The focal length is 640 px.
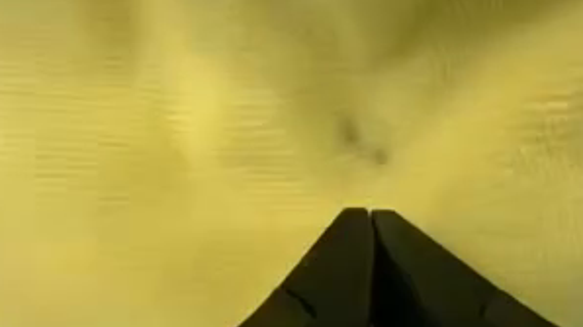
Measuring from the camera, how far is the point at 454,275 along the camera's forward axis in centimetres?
7.8

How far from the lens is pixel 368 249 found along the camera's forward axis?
0.287 feet

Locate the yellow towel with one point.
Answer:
[364,173]

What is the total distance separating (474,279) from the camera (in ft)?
0.253

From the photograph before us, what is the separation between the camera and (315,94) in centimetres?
12.5

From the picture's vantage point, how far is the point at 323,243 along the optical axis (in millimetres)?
89

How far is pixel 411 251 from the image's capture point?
8.6 cm
